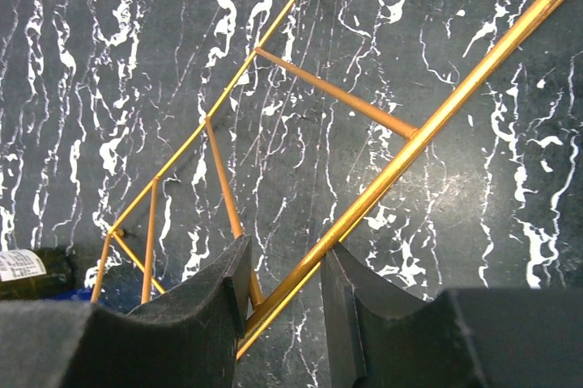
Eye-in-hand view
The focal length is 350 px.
left or right from the jaws to the bottle at (23, 274): Left
the bottle at (23, 274) along-axis offset from the fingertips: 0.095 meters
